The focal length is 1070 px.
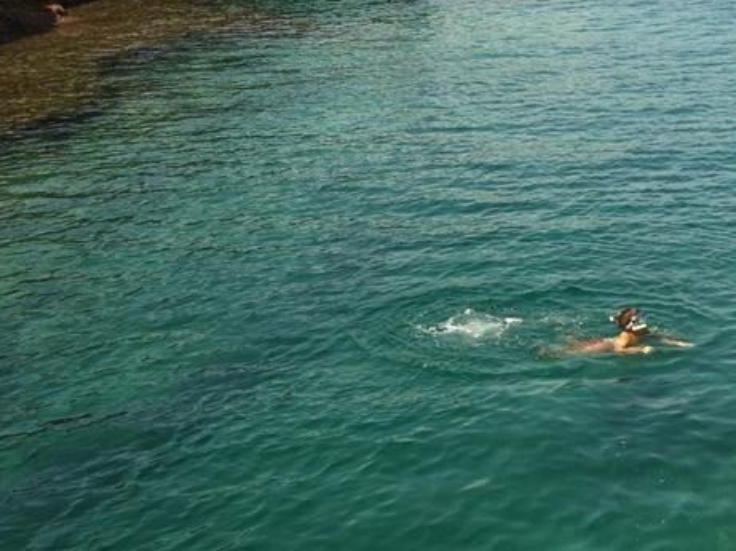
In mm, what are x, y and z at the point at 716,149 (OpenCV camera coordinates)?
(8470, -3065, 25116)

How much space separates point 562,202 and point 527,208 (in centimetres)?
84

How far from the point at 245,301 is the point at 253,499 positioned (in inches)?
223

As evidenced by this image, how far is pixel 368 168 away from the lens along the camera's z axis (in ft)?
83.1

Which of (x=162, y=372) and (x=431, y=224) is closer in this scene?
(x=162, y=372)

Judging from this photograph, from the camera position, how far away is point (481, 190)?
76.4 feet

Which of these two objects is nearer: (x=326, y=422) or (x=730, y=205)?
(x=326, y=422)

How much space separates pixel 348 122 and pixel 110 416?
50.0ft

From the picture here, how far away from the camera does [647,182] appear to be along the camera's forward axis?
23.1 meters

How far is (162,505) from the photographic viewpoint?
1355 centimetres

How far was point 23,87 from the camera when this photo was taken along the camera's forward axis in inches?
1312

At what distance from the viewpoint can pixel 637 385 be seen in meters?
15.3

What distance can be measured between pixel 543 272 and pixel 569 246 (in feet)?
4.45

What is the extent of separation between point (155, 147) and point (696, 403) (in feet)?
55.5

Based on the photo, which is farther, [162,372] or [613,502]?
[162,372]

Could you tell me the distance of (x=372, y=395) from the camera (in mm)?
15591

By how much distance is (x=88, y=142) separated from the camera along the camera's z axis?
2798 cm

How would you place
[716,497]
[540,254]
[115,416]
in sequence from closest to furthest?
1. [716,497]
2. [115,416]
3. [540,254]

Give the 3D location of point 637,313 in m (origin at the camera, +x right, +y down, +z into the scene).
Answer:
(4.33, 0.62, 16.83)

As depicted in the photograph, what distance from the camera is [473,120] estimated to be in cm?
2881

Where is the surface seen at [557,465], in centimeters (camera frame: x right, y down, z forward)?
(245, 244, 1369)

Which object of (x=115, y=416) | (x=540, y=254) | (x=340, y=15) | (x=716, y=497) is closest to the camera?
(x=716, y=497)

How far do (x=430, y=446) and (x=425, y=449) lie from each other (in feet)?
0.33
